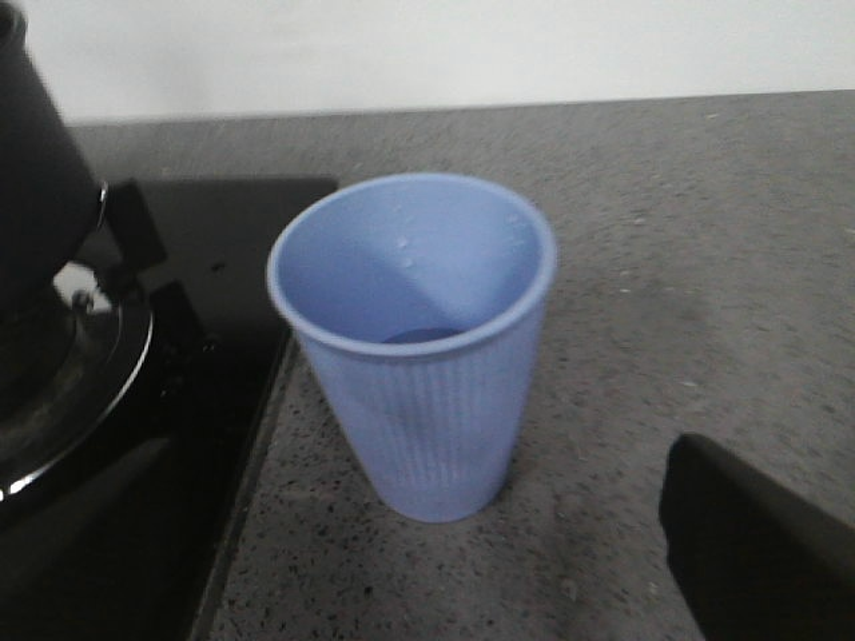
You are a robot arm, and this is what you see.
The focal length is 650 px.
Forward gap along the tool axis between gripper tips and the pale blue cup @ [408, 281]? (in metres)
0.130 metres
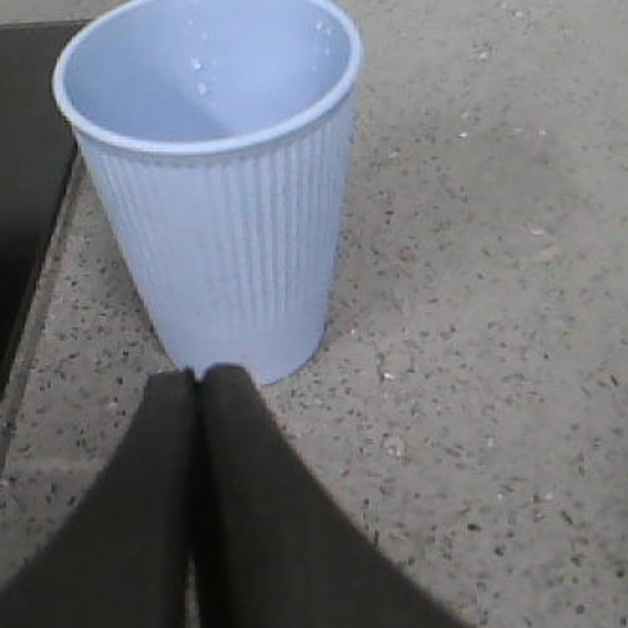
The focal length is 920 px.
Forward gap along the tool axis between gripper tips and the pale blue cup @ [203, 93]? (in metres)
0.189 metres
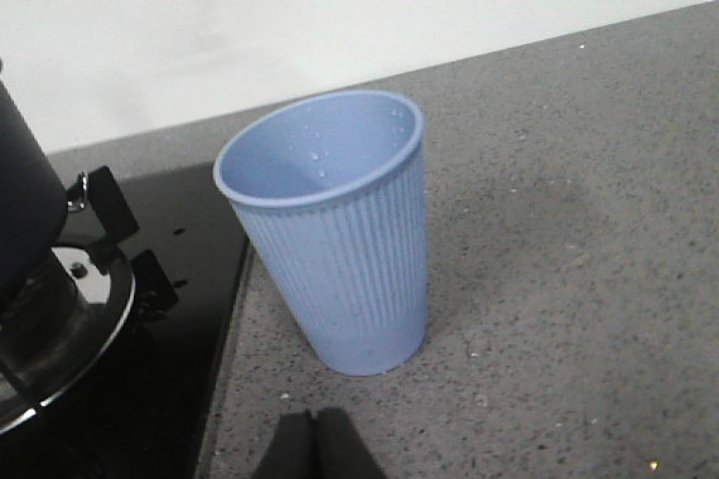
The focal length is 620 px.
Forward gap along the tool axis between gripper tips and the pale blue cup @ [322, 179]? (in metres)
0.189 metres
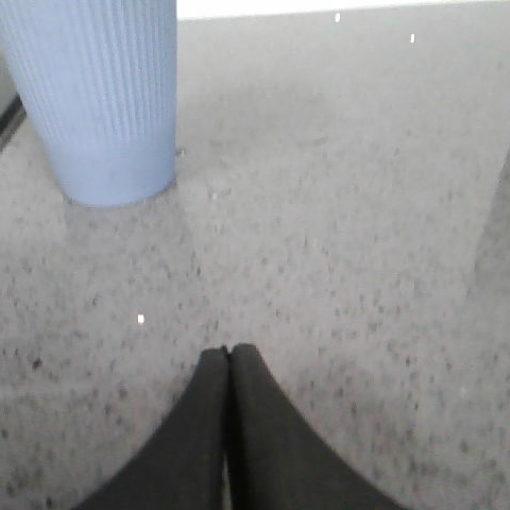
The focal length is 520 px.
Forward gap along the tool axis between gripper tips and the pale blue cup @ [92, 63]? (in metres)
0.108 metres
